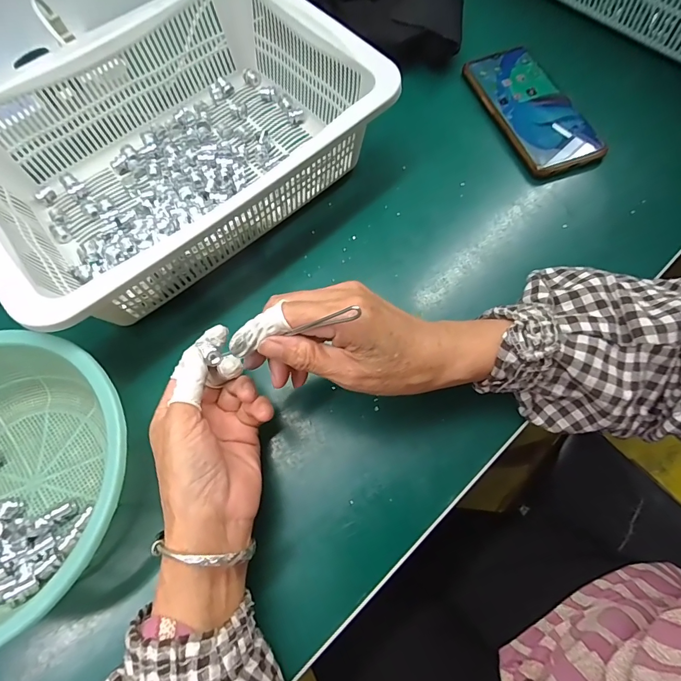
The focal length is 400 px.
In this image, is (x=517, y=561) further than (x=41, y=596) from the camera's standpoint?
Yes

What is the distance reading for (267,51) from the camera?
0.413 m

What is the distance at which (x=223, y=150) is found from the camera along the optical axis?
15.69 inches

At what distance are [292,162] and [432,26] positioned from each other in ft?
0.860

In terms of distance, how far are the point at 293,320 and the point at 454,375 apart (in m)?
0.105

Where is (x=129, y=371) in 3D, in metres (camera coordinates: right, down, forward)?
(-0.176, 0.026, 0.333)

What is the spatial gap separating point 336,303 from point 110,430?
16.2cm

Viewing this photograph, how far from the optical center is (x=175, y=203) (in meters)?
0.359

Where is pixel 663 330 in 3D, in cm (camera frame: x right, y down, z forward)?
(19.9, -0.6, 24.6)

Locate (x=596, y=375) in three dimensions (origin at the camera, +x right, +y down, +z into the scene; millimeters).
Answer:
(160, 22, 250)

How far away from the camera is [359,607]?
25.5 cm

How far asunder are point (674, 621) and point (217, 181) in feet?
1.563

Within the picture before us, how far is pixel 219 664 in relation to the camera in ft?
0.669

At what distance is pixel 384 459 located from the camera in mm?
290

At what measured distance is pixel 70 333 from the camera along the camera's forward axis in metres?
0.308

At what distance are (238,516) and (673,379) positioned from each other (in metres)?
0.293

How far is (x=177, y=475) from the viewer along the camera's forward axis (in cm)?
22.0

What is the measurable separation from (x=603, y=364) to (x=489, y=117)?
0.293m

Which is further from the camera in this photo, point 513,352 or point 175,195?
point 175,195

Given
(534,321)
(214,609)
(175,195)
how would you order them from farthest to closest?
1. (175,195)
2. (534,321)
3. (214,609)

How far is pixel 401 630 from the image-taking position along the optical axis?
0.404 meters

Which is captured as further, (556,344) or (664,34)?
(664,34)

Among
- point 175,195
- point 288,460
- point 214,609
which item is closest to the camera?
point 214,609
